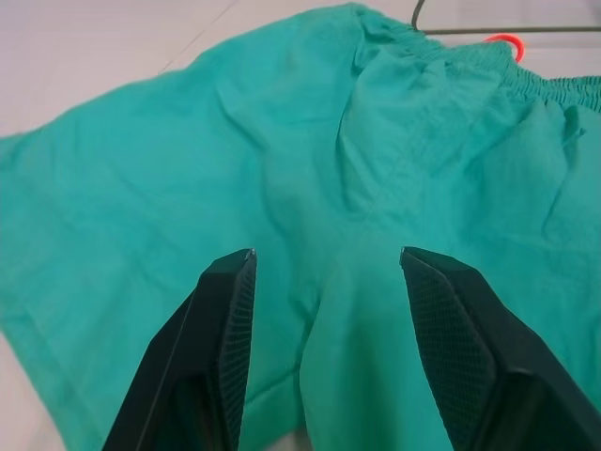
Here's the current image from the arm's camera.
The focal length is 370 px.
Q1. Estimate the real-world distance between the spot at pixel x=574, y=299 and the spot at pixel x=407, y=222. I need it in cm. Number only.
A1. 7.2

Q2. How far is the spot at pixel x=44, y=242 from where the picture was taken, in cm? Number only.
A2. 18.9

Q3. Is the spot at pixel x=407, y=222 more remote from the camera than the spot at pixel x=574, y=299? (Y/N)
A3. Y

Q4. Would you say the spot at pixel x=499, y=54 is behind the spot at pixel x=470, y=431, depth-wise, from the camera's view? (Y/N)
A4. Y

Q5. please estimate depth for the spot at pixel x=161, y=334
I need it in cm. Number only.
A5. 6.9

Q6. How far does the camera sit from the spot at pixel x=324, y=424, in cm? Number only.
A6. 13.0

